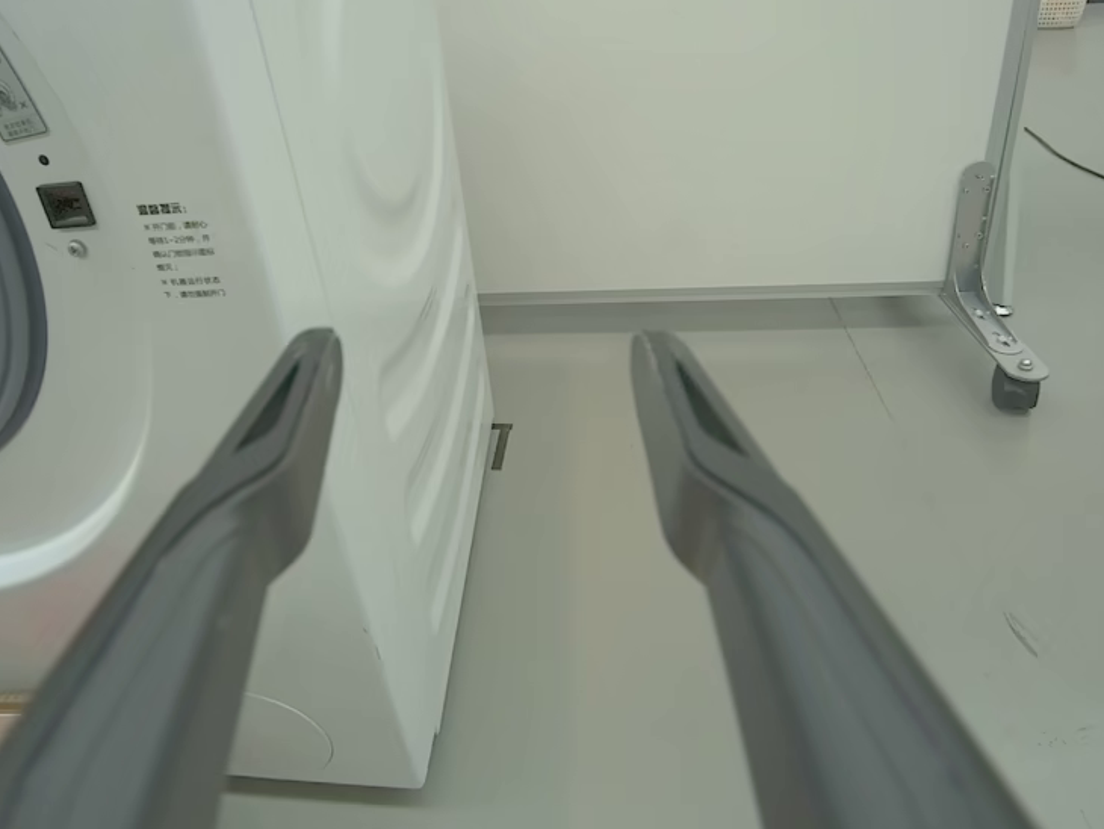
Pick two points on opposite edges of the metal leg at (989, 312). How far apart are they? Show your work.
True size: about 25.4 cm
Edges: (959, 197), (1015, 410)
Apparent size = sqrt((1015 - 959)^2 + (410 - 197)^2) = 220 px
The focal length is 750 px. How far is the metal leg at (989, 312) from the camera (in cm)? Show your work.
Distance = focal length * true size / apparent size = 750 * 25.4 / 220 = 86.6 cm
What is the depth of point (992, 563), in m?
0.634
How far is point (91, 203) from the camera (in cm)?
32.8
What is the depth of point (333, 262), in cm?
38.3
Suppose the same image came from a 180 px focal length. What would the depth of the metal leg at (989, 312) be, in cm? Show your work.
Distance = focal length * true size / apparent size = 180 * 25.4 / 220 = 20.8 cm
